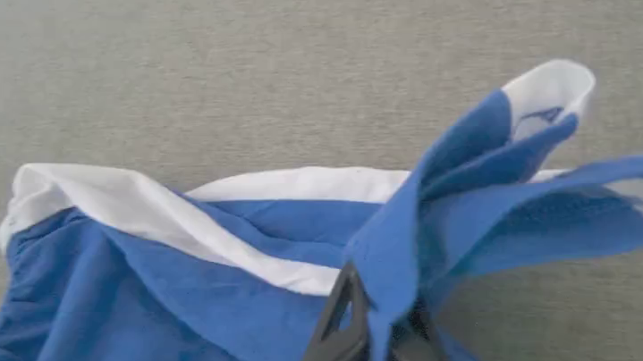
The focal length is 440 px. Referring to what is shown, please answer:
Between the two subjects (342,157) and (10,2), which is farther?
(10,2)

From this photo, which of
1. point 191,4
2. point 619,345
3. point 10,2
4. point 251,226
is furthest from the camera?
point 10,2

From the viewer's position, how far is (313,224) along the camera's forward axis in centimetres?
20.3

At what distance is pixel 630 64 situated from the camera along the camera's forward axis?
185 millimetres

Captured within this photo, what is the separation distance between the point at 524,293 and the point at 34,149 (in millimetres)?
374

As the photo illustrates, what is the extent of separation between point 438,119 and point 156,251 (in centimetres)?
14.5

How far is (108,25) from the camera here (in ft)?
1.392

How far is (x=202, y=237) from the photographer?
0.203 m

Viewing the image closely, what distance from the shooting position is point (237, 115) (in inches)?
11.00

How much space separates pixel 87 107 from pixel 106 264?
0.188 meters

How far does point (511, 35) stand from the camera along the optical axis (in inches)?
8.66

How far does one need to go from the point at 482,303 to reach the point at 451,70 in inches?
4.73

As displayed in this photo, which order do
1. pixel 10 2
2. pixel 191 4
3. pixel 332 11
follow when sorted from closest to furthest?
pixel 332 11
pixel 191 4
pixel 10 2

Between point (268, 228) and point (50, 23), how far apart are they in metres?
0.406

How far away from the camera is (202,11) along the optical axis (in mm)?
364

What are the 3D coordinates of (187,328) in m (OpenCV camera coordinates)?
(-0.061, 0.067, 0.201)

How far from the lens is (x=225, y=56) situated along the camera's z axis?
316 mm

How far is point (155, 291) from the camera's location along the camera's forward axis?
0.648 feet

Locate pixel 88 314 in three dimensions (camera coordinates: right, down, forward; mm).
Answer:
(-108, 62, 210)

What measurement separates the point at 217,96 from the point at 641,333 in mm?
262

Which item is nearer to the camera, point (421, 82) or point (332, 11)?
point (421, 82)

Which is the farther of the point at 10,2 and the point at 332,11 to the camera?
the point at 10,2

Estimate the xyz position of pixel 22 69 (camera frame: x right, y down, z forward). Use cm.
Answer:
(-27.7, -10.1, 46.3)
